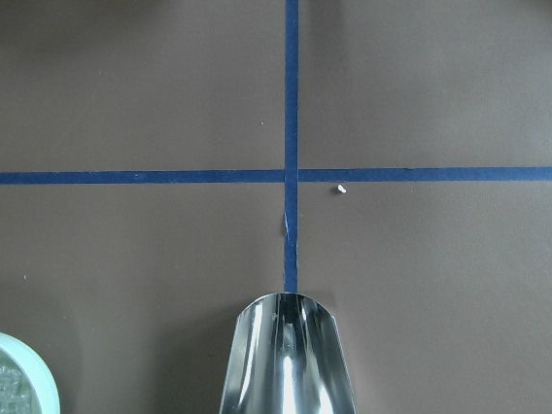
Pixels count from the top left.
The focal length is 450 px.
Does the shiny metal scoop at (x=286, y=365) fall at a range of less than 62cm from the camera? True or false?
True.
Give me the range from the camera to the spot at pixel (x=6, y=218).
The camera is 36.2cm from the spot at pixel (x=6, y=218).
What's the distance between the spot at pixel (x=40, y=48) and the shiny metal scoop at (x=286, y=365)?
Looks like 32.1cm.
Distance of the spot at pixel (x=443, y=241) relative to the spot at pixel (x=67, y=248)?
That's roughly 29.3cm.
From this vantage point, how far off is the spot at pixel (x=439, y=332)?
Approximately 33.6cm.
